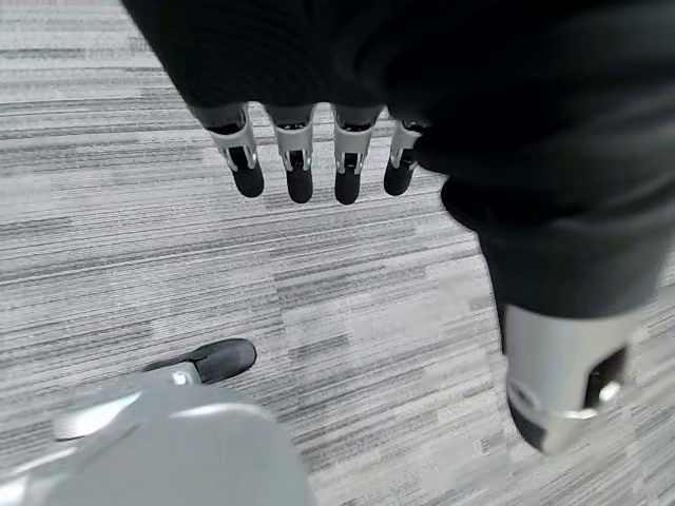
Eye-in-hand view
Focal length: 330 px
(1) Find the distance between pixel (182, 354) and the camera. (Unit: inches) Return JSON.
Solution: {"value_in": 23.6}
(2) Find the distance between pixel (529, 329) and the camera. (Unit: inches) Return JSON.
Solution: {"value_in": 2.7}
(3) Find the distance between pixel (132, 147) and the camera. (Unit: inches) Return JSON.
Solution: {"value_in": 24.4}
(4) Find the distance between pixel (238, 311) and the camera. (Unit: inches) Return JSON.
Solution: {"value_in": 25.1}
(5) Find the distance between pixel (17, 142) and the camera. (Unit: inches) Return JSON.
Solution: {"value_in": 22.2}
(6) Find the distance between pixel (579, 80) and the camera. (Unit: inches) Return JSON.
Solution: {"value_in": 1.8}
